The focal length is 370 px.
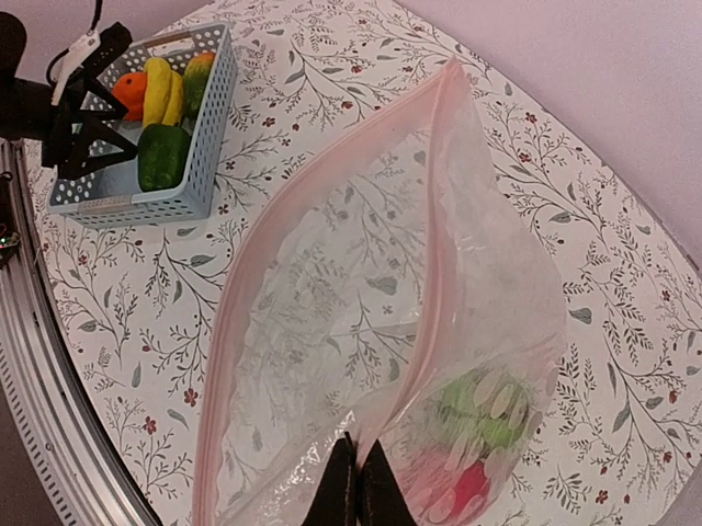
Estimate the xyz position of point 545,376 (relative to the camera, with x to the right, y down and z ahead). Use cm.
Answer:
(19.3, 11.6, 32.8)

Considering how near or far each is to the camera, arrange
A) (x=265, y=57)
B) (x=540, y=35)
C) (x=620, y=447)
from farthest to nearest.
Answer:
1. (x=265, y=57)
2. (x=540, y=35)
3. (x=620, y=447)

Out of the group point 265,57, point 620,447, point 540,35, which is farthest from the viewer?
point 265,57

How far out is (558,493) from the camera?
29.3 centimetres

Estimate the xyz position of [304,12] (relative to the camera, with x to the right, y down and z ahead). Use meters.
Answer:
(-0.084, -0.432, 0.549)

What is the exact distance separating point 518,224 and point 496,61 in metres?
0.283

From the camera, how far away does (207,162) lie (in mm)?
399

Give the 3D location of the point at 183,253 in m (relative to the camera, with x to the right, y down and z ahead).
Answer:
(-0.195, -0.008, 0.402)

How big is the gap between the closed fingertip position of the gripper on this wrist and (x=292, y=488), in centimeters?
27.5

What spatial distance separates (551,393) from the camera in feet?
1.072

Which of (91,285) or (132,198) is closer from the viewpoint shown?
(132,198)

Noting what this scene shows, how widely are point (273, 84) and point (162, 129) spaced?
17.9cm

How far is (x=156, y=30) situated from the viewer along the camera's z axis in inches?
23.81

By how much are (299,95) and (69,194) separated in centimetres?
33.6

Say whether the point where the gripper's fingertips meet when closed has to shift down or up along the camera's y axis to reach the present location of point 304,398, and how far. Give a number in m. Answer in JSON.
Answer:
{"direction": "down", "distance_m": 0.079}

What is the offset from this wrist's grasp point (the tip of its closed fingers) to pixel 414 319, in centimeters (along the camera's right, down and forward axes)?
(5.7, 0.3, 25.6)

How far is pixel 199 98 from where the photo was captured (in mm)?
428

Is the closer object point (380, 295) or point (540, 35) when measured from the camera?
point (380, 295)

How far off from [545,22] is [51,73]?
1.863ft

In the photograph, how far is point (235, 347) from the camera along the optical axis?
1.181ft

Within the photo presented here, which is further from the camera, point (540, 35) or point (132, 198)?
point (540, 35)

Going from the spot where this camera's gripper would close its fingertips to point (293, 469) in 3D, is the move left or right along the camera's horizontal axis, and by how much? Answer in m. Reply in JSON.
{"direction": "left", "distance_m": 0.058}

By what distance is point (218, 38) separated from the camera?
449mm

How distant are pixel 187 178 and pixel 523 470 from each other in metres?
0.448

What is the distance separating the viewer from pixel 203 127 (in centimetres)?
37.8

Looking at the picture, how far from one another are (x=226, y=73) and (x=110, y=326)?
1.175 ft

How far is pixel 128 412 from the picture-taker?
1.116ft
